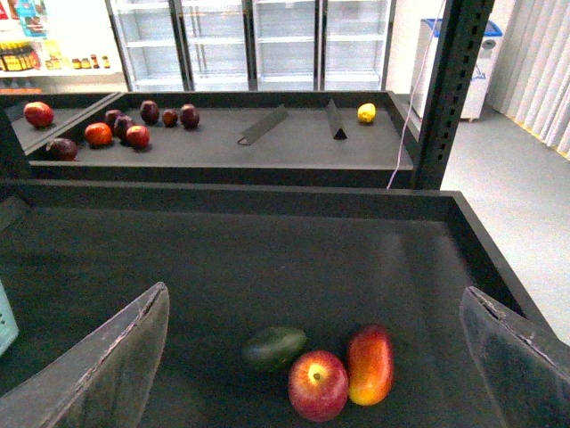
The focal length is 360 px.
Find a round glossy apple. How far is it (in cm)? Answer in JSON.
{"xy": [317, 374], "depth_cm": 44.9}
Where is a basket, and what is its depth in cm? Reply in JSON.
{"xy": [9, 329], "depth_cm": 53.8}
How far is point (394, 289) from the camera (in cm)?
65.6
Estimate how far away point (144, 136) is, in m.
1.183
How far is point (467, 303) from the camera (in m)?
0.098
